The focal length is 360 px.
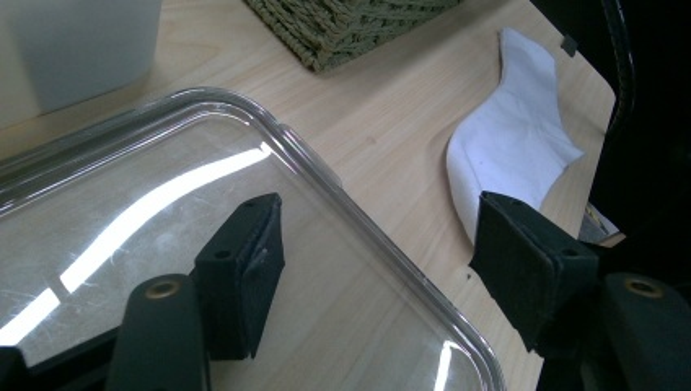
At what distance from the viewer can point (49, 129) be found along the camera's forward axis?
12.6 centimetres

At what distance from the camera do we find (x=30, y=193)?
0.115m

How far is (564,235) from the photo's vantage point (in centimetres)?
7.7

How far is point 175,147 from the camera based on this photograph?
0.475ft

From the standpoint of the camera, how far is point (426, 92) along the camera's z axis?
24.8 cm

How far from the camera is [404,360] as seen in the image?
0.492ft

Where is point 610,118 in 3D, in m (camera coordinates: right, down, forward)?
(0.300, -0.088, 0.398)

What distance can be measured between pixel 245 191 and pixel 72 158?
0.061 meters

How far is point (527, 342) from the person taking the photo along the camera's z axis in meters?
0.075

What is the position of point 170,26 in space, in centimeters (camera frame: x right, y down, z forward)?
(-8.6, -8.3, 17.2)

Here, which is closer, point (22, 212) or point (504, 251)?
point (504, 251)

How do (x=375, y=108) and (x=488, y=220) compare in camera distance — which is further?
(x=375, y=108)

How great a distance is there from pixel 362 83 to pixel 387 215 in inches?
3.50

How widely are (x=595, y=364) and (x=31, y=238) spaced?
0.496 feet

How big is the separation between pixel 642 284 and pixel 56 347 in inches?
5.75

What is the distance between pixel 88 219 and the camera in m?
0.119

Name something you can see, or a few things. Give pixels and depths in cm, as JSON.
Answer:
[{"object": "sock", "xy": [512, 137], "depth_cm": 27.3}]

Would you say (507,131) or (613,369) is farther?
(507,131)
